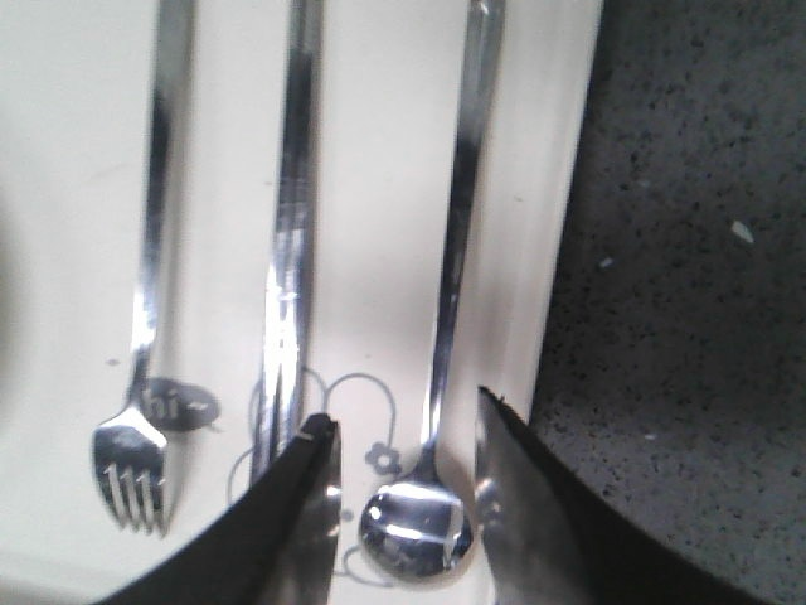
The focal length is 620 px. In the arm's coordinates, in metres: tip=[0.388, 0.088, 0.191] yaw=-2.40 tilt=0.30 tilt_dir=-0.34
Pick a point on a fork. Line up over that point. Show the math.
Fork: pixel (127, 444)
Where the gripper would land: (447, 367)
Offset right in the picture: about -0.098 m
Offset up in the picture: about -0.021 m
Picture right, in the arm's axes = (cos(yaw), sin(yaw)) = (cos(-2.40), sin(-2.40)) = (-0.737, -0.675)
Picture up, in the arm's axes = (-sin(yaw), cos(yaw)) = (0.675, -0.737)
Move = offset right * picture right + offset up * picture up = -0.098 * (-0.737, -0.675) + (-0.021) * (0.675, -0.737) = (0.058, 0.082) m
New position = tip + move = (0.388, 0.088) + (0.058, 0.082) = (0.446, 0.170) m
Length of the move = sqrt(0.058^2 + 0.082^2) = 0.100 m
Lined up before the move (within 0.02 m)? 0.100 >= 0.02, so no
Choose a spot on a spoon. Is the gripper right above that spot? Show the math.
Spoon: pixel (416, 532)
Where the gripper would land: (447, 367)
Offset right in the picture: about -0.010 m
Offset up in the picture: about -0.053 m
Picture right, in the arm's axes = (cos(yaw), sin(yaw)) = (cos(-2.40), sin(-2.40)) = (-0.737, -0.675)
Picture up, in the arm's axes = (-sin(yaw), cos(yaw)) = (0.675, -0.737)
Move = offset right * picture right + offset up * picture up = -0.010 * (-0.737, -0.675) + (-0.053) * (0.675, -0.737) = (-0.028, 0.046) m
New position = tip + move = (0.388, 0.088) + (-0.028, 0.046) = (0.360, 0.134) m
Length of the move = sqrt((-0.028)^2 + 0.046^2) = 0.054 m
Lined up (within 0.02 m)? 0.054 >= 0.02, so no
